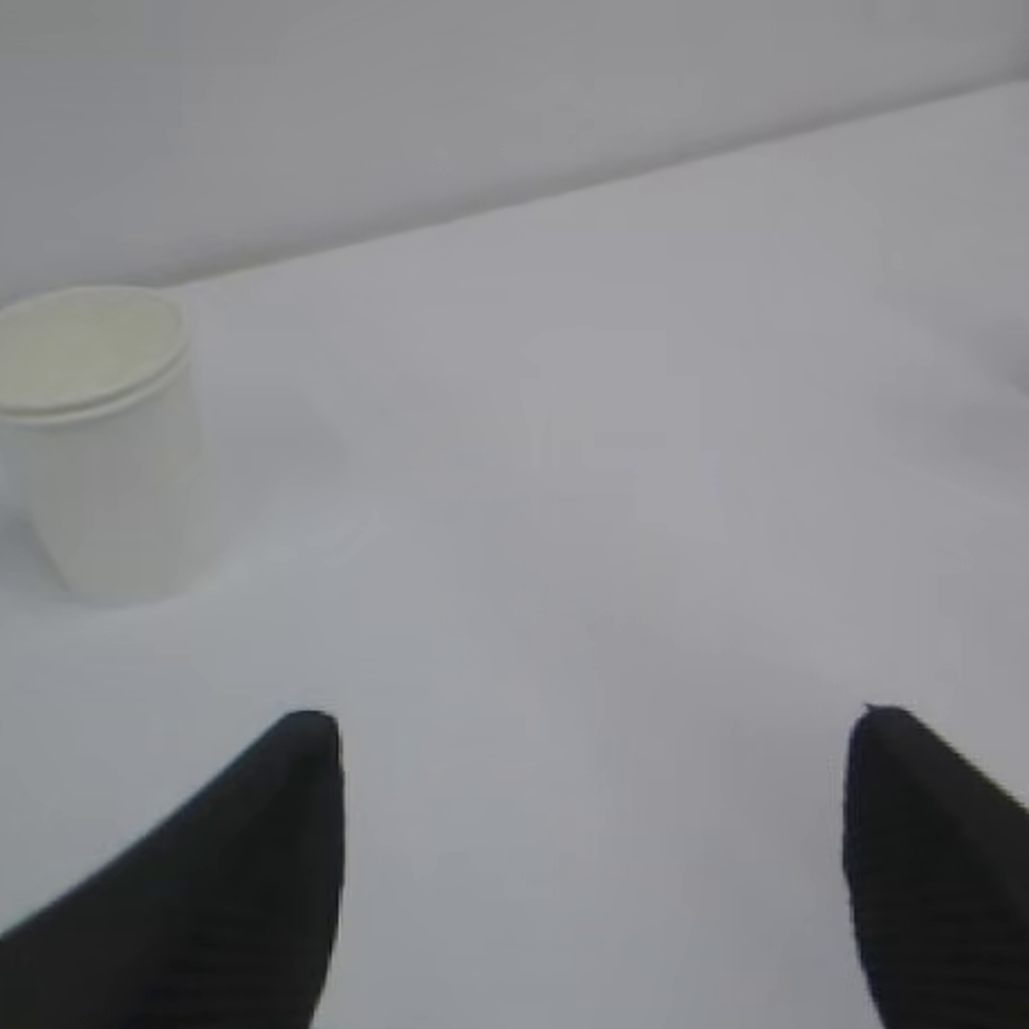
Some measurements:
**Question:** how long the cup is? Answer in inches. Tell me briefly.
**Answer:** 4.1 in end to end.

